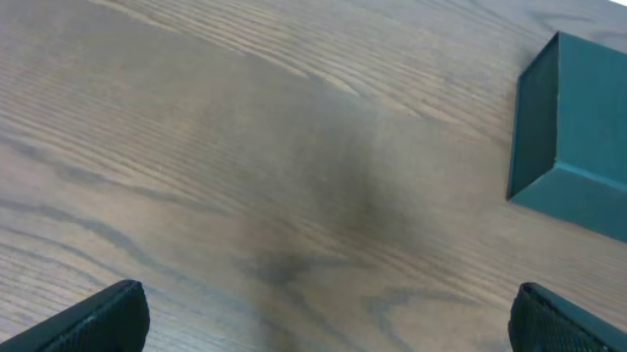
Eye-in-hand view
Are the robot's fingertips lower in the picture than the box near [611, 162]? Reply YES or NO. YES
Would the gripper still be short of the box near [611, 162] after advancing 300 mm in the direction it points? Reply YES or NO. NO
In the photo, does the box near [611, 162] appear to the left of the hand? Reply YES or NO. NO
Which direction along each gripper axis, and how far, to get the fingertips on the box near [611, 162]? 250 mm right, 79 mm down, 240 mm forward
